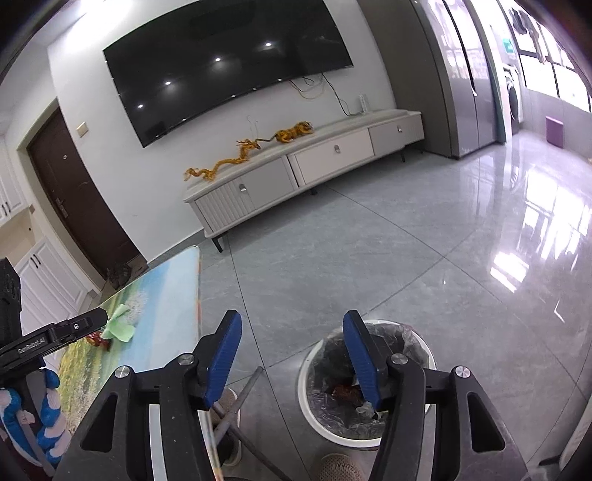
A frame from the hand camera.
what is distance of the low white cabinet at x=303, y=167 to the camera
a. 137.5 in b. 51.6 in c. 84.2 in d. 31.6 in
b
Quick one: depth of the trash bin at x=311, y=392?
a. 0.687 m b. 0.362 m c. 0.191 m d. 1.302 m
b
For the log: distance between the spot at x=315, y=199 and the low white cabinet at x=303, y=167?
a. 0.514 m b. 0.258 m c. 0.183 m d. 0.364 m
b
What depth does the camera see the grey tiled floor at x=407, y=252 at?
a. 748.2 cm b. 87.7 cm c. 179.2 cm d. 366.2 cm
b
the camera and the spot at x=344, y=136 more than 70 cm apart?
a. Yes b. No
a
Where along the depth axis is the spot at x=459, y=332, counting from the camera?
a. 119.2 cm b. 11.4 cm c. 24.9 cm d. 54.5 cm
d
